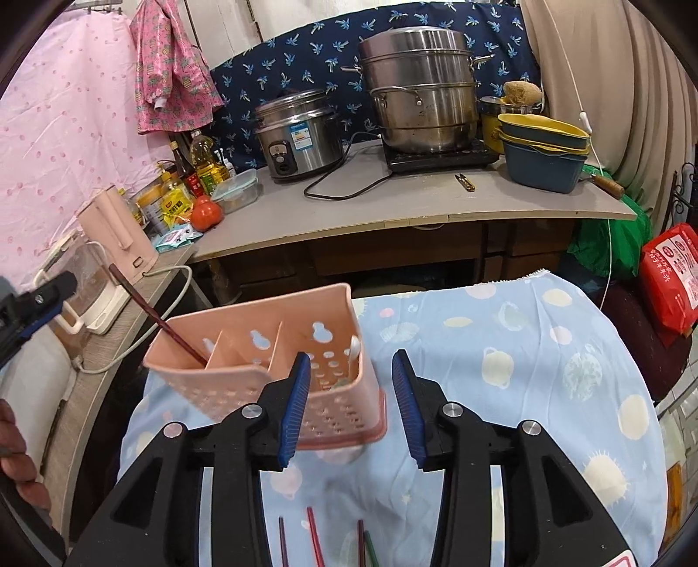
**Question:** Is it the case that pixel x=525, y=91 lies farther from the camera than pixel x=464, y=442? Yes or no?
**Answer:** yes

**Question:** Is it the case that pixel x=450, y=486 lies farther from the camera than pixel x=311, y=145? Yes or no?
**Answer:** no

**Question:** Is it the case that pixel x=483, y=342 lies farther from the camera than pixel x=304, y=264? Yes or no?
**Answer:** no

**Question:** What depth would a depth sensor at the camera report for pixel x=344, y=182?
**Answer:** 0.653 metres

